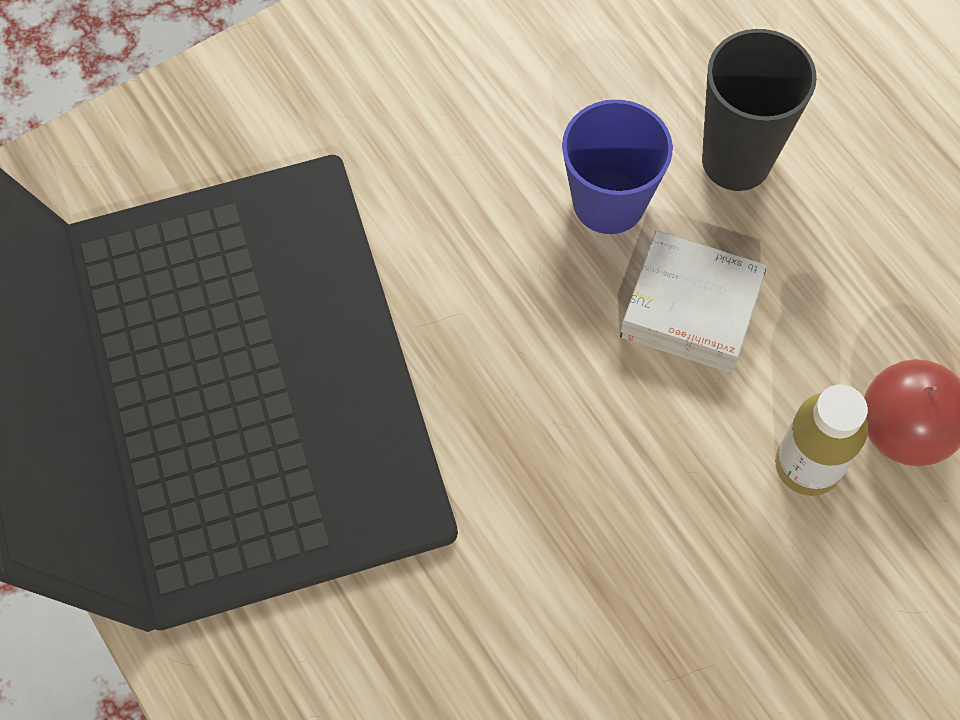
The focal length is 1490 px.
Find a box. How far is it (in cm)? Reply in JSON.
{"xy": [693, 301], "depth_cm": 100.8}
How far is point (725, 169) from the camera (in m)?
1.047
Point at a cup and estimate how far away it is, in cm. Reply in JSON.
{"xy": [615, 162], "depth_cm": 106.7}
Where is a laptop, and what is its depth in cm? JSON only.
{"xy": [204, 401], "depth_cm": 99.9}
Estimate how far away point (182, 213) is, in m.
1.056
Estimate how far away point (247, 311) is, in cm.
102.4
